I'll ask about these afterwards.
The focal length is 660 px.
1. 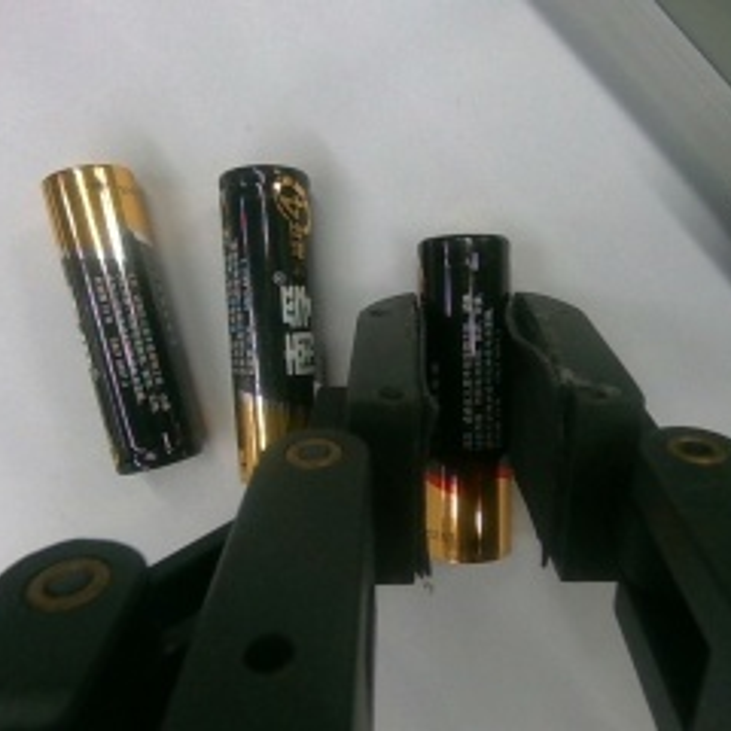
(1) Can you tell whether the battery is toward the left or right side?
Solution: Left
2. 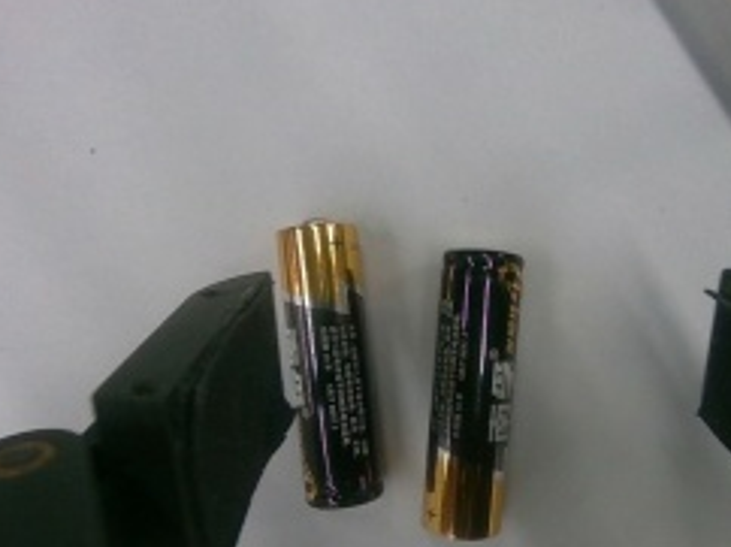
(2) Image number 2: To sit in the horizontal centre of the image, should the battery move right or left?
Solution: Left
